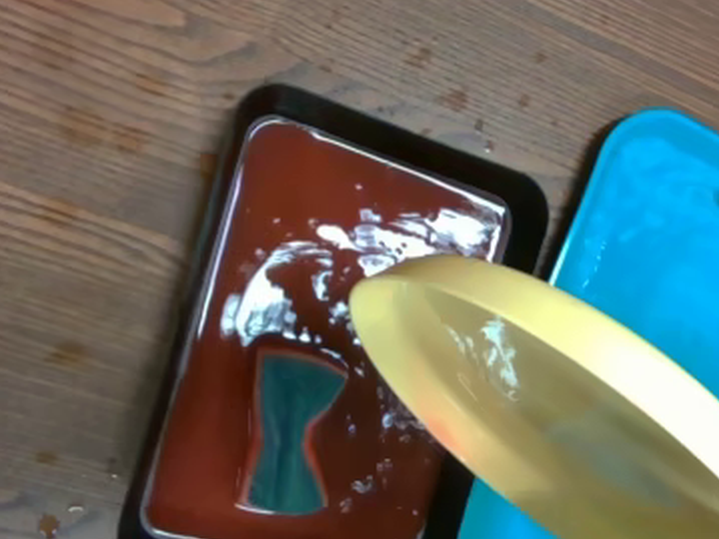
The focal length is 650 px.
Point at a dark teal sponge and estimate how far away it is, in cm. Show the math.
Location: (285, 427)
Edge pixels: (289, 513), (303, 357)
Span in the image = sqrt((303 - 289)^2 + (513 - 357)^2) = 157 px
True span ≈ 9.4 cm
Distance from the camera = focal length * true span / span in the image = 650 * 9.4 / 157 = 38.9 cm
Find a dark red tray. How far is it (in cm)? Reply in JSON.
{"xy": [203, 355], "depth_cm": 37.4}
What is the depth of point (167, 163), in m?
0.365
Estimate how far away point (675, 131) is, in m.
0.429
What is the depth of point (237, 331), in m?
0.378
